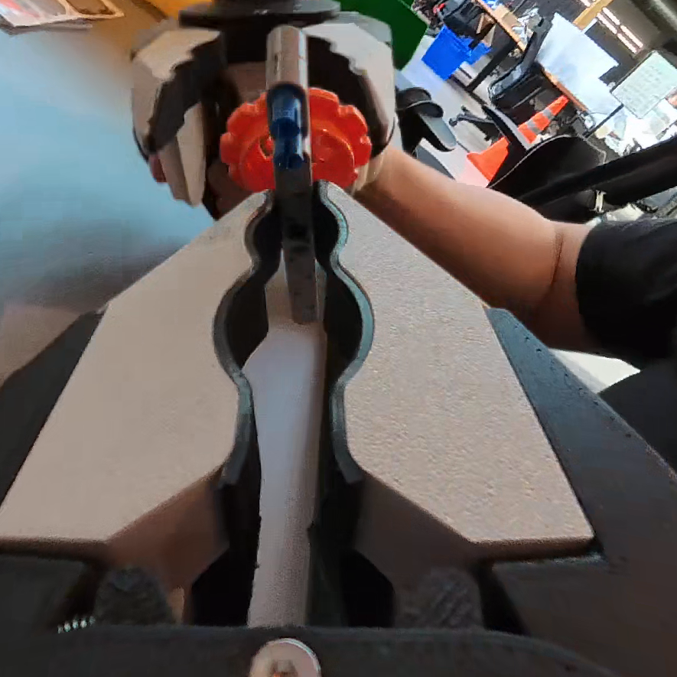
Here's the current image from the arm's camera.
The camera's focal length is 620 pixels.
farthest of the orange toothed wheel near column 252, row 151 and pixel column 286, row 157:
the orange toothed wheel near column 252, row 151
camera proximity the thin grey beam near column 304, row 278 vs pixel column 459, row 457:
pixel column 459, row 457
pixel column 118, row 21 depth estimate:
0.41 m
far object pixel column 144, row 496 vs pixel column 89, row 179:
pixel column 89, row 179
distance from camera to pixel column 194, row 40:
0.22 m
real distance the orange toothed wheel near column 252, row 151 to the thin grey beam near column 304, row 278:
0.03 m
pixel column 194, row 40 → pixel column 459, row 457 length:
0.20 m
